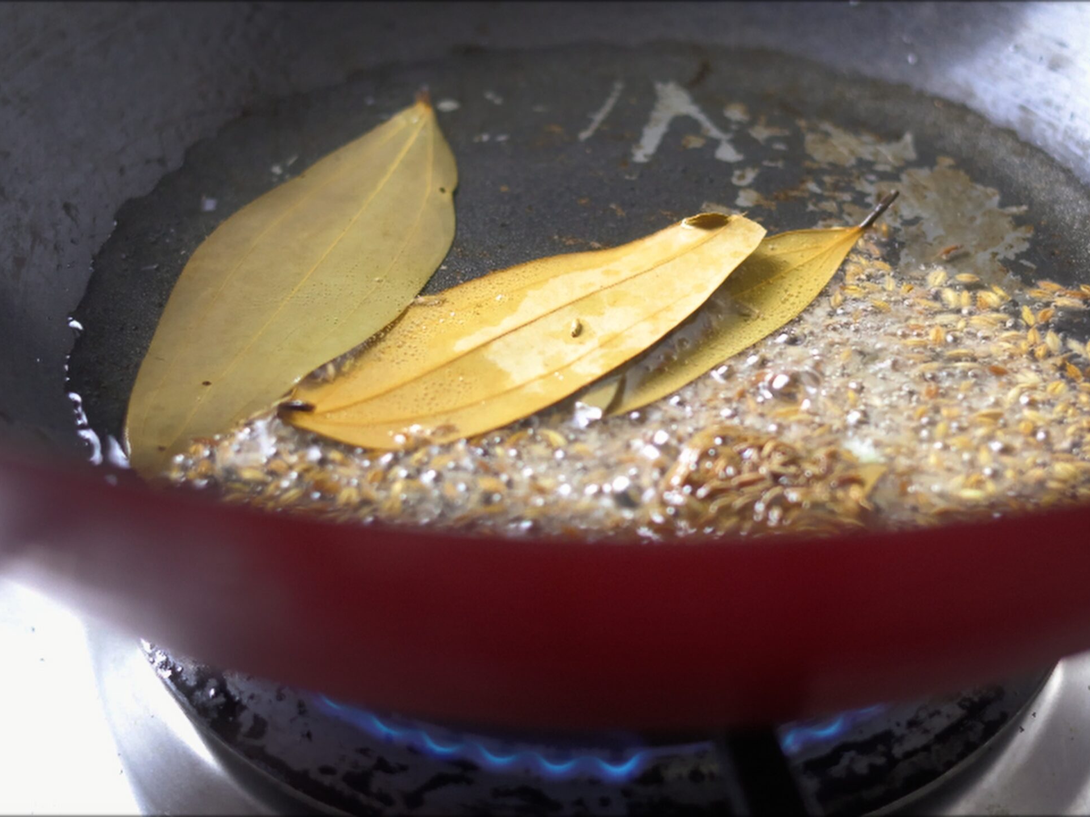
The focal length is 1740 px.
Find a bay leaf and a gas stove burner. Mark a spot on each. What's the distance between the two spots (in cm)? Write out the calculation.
Bay leaf: pixel (520, 336), depth ≈ 25.3 cm
Gas stove burner: pixel (578, 766), depth ≈ 21.4 cm
Gap across the image ≈ 5.5 cm
Depth gap = 25.3 − 21.4 = 3.9 cm
Total distance = √(gap across the image² + depth gap²) = √(5.5² + 3.9²) = 6.7 cm
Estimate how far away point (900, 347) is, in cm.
25.8
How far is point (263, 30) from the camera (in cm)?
32.3
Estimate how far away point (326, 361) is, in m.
0.255
